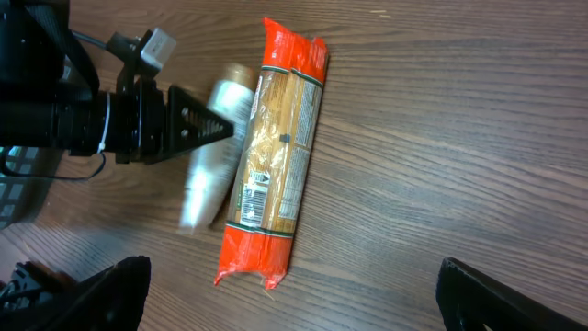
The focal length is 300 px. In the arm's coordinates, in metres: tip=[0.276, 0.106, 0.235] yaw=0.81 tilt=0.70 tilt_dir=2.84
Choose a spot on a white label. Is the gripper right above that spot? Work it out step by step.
White label: pixel (300, 154)
Spot straight below the gripper: (371, 236)
Gap right in the picture ~ -0.075 m
Gap up in the picture ~ 0.090 m
Picture right, in the arm's axes = (cos(yaw), sin(yaw)) = (cos(0.81), sin(0.81)) = (0.689, 0.724)
Picture up, in the arm's axes = (-sin(yaw), cos(yaw)) = (-0.724, 0.689)
Move = gap right * picture right + gap up * picture up = -0.075 * (0.689, 0.724) + 0.090 * (-0.724, 0.689) = (-0.117, 0.008) m
Target = tip + move = (0.276, 0.106) + (-0.117, 0.008) = (0.159, 0.114) m
Distance to move = sqrt((-0.117)**2 + 0.008**2) = 0.117 m
Lined up (within 0.02 m)? 0.117 >= 0.02, so no
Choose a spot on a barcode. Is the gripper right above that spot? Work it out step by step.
Barcode: pixel (254, 191)
Spot straight below the gripper: (371, 236)
Gap right in the picture ~ -0.117 m
Gap up in the picture ~ 0.046 m
Picture right, in the arm's axes = (cos(yaw), sin(yaw)) = (cos(0.81), sin(0.81)) = (0.689, 0.724)
Picture up, in the arm's axes = (-sin(yaw), cos(yaw)) = (-0.724, 0.689)
Move = gap right * picture right + gap up * picture up = -0.117 * (0.689, 0.724) + 0.046 * (-0.724, 0.689) = (-0.114, -0.053) m
Target = tip + move = (0.276, 0.106) + (-0.114, -0.053) = (0.162, 0.053) m
Distance to move = sqrt((-0.114)**2 + (-0.053)**2) = 0.126 m
Lined up (within 0.02 m)? 0.126 >= 0.02, so no
